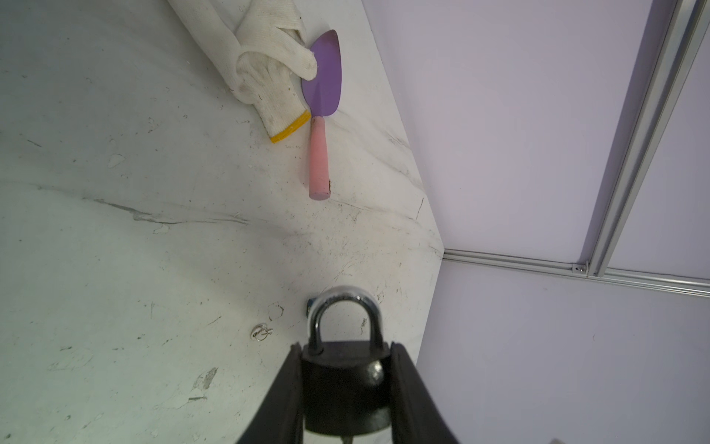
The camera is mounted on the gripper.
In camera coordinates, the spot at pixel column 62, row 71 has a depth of 159 mm.
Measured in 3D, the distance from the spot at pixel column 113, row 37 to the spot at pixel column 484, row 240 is 872 mm.
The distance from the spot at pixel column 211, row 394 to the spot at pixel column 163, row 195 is 182 mm.
